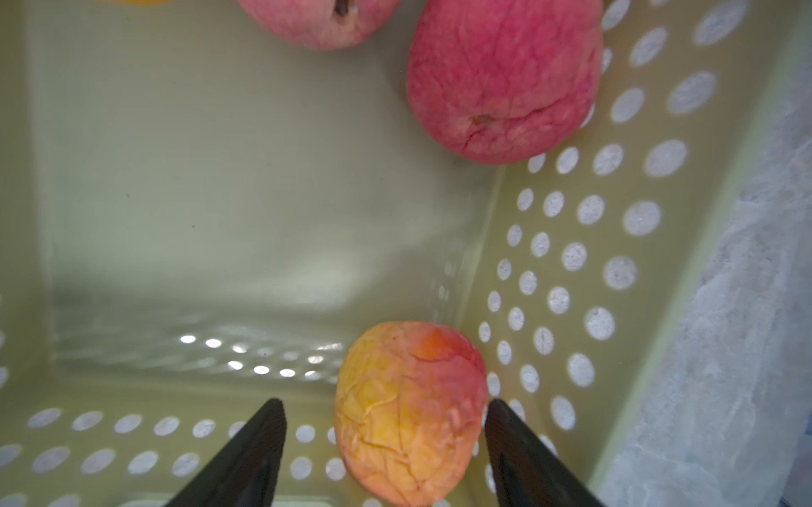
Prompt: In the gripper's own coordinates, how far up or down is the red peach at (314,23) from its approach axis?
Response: Up by 0.107 m

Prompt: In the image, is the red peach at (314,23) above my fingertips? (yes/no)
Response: Yes

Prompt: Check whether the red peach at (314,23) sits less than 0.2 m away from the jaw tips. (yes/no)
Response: Yes

